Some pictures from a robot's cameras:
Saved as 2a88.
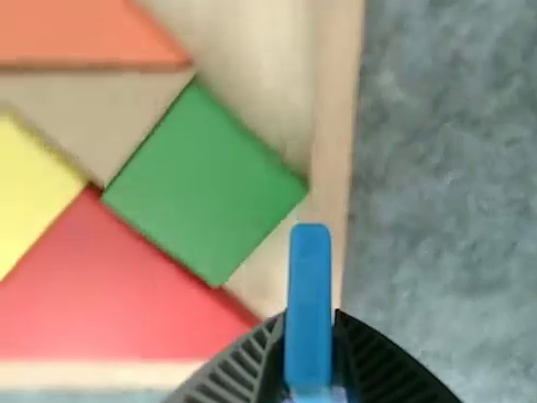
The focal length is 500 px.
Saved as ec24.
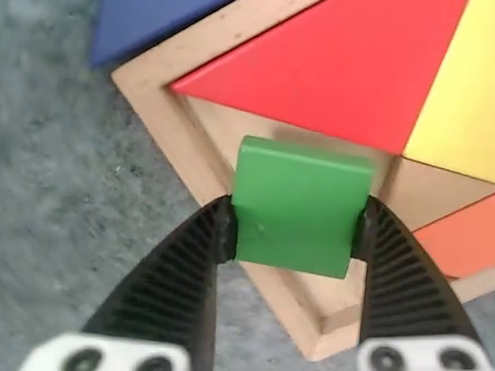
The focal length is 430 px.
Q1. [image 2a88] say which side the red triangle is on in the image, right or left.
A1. left

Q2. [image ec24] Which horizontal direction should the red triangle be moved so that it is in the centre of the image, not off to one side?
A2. left

